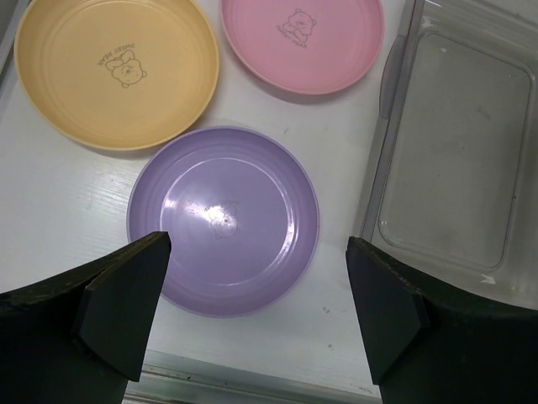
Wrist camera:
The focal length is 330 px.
Q1. If you push the orange-yellow plate seen at (x=120, y=73) toward the centre of the photo, on which side of it are you, right or left? Return JSON.
A1. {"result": "left"}

Q2. To slide the orange-yellow plate seen at (x=120, y=73) toward the centre of the photo, which side of it should you push on, right or left? Return JSON.
A2. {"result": "left"}

